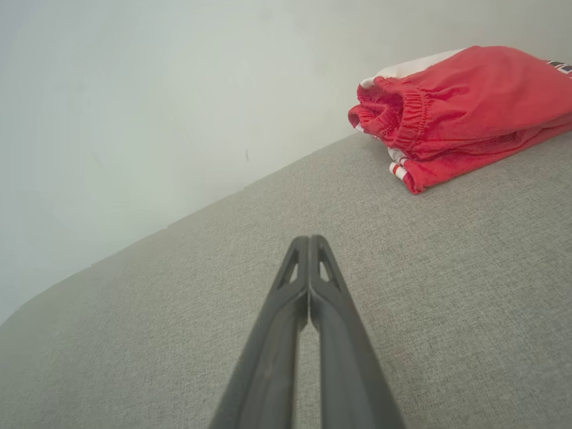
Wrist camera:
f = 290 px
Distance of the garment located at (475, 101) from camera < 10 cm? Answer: no
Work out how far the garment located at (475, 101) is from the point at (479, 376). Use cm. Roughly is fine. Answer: 20 cm
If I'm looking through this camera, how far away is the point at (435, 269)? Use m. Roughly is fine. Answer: 0.18 m
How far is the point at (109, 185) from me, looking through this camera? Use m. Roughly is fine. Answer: 0.66 m
